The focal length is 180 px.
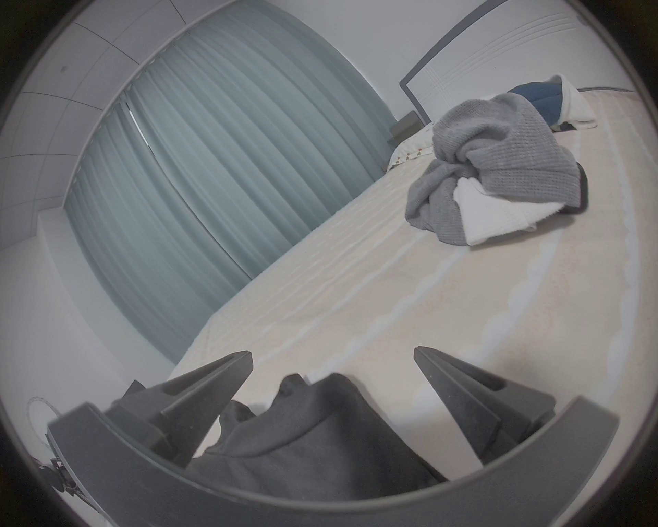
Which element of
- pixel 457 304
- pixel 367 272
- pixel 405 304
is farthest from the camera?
pixel 367 272

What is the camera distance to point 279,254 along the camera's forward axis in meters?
1.308

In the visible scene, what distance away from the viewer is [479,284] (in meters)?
0.113

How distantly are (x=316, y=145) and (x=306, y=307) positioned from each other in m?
1.285

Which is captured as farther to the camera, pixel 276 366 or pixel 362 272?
pixel 362 272

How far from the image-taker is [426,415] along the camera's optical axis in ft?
0.238

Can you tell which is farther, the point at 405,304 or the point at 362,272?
the point at 362,272

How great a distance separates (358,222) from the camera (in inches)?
18.89

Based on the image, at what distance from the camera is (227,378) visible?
0.214 ft

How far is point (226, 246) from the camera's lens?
1.238 m

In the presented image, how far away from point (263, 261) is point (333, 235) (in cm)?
91.7

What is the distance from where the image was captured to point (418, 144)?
26.82 inches

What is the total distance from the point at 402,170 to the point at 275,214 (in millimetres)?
886

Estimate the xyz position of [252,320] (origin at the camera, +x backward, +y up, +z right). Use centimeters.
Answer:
(-39.9, -13.7, -18.5)

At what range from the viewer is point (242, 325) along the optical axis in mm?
421

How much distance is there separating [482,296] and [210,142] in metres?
1.630

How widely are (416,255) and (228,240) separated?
135.3cm

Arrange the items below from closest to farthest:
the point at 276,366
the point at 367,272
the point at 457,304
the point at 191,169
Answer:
the point at 457,304 → the point at 276,366 → the point at 367,272 → the point at 191,169

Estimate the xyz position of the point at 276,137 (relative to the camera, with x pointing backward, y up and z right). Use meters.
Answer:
(-1.091, 0.906, -0.376)

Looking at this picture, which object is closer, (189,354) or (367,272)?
(367,272)

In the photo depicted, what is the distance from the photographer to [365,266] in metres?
0.258

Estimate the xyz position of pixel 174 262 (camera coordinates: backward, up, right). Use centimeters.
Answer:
(-124.7, 1.1, -134.9)

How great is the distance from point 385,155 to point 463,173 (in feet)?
4.633
